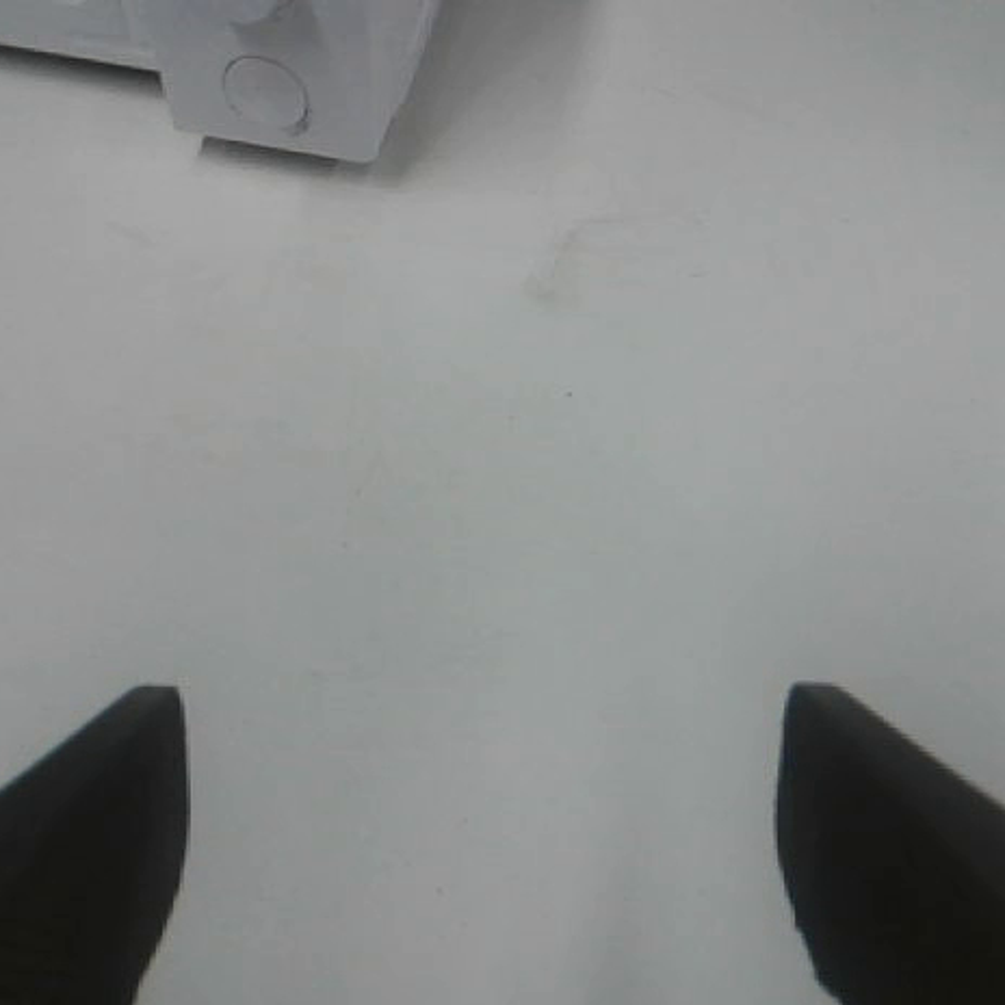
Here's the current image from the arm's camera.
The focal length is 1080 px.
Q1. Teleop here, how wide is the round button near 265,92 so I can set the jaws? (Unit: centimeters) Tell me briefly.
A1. 3.6 centimeters wide.

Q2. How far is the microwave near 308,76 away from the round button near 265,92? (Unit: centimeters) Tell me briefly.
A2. About 2.2 centimeters.

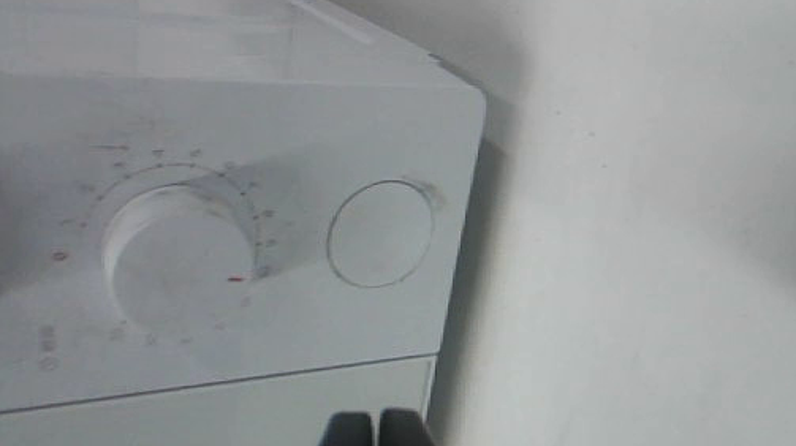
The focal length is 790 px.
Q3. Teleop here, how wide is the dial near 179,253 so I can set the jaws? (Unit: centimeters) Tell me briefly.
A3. 3.7 centimeters wide.

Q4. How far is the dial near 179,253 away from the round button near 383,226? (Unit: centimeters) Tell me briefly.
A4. About 6.6 centimeters.

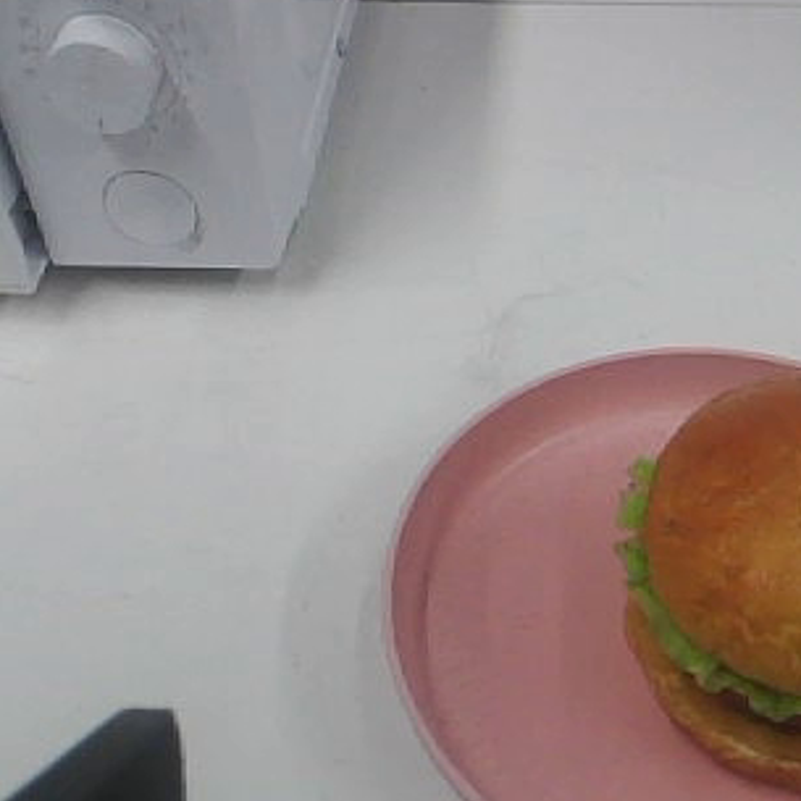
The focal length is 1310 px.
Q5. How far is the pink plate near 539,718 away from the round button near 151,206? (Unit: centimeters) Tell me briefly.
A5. About 25.4 centimeters.

